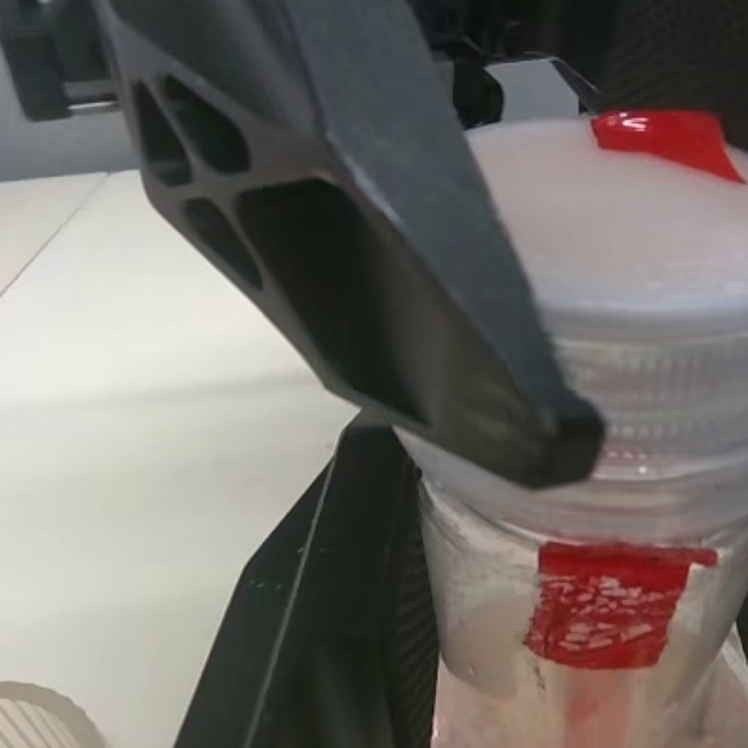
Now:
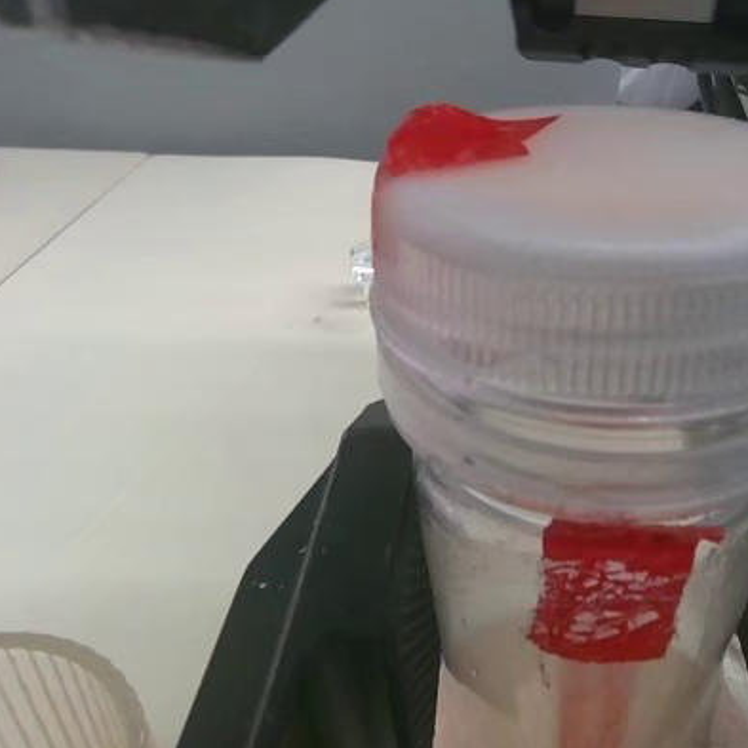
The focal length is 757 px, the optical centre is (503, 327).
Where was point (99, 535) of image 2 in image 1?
[94, 562]
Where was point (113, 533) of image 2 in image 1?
[107, 559]
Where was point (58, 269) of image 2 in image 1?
[29, 302]
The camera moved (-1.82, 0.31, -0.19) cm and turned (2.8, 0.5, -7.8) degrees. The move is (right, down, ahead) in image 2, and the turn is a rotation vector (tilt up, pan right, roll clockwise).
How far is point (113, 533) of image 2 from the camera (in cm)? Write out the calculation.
Match in image 1: (107, 559)
Lens distortion: small
With the camera's turn undone = (107, 559) rotated by (-2.8, -0.5, 7.8) degrees = (62, 543)
Disparity in x = 62 - 113 = -51 px
Pixels from centre = 62 - 503 = -441 px
Depth = (focal length · move right - pixels from centre · move ahead) / disparity = (757 · (-1.82) - (-441) · (-0.19)) / (-51) = (-1377.74 - 83.79) / (-51) = -1461.53 / (-51) = 28.7 cm
